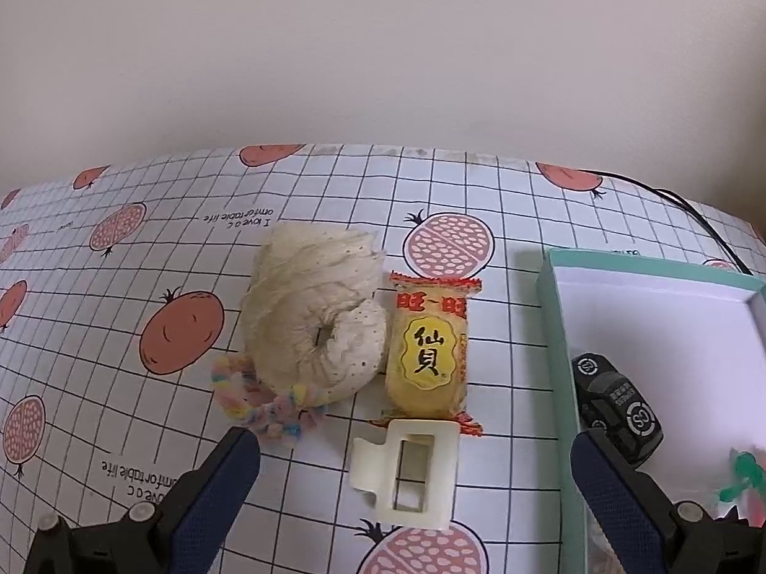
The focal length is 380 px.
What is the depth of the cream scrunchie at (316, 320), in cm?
21.1
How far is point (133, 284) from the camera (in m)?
0.246
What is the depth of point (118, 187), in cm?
32.1
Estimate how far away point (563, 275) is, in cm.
24.1
